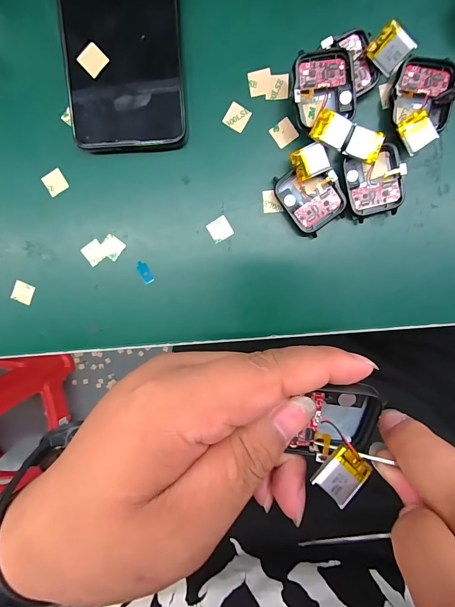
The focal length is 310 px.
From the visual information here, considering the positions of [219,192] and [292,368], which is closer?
[292,368]

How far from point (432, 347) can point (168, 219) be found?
382mm

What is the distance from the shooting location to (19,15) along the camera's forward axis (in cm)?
21.9

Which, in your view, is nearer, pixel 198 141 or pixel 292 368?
pixel 292 368

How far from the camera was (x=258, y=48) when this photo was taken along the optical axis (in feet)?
0.689

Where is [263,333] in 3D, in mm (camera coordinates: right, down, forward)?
(28, 23, 239)

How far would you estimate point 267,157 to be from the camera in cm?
22.1

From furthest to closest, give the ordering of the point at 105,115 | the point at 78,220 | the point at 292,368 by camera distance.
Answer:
the point at 78,220, the point at 105,115, the point at 292,368

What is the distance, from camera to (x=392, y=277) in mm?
229

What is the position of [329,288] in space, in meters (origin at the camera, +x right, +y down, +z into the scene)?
(0.076, -0.011, 0.232)

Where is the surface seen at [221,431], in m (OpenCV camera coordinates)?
(-0.002, 0.044, 0.107)

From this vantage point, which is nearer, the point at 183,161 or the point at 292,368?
the point at 292,368

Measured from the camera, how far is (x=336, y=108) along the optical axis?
0.657 ft

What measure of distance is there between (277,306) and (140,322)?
106 millimetres

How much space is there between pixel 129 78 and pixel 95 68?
0.022 meters

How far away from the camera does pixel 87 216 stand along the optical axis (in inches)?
9.17

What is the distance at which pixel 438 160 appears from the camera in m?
0.215

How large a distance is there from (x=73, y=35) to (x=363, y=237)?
0.236m

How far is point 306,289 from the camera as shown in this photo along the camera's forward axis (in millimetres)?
234

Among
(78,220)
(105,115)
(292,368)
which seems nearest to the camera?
(292,368)

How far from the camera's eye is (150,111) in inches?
8.27

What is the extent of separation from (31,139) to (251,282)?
19.0 cm

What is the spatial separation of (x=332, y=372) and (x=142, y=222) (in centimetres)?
17.4
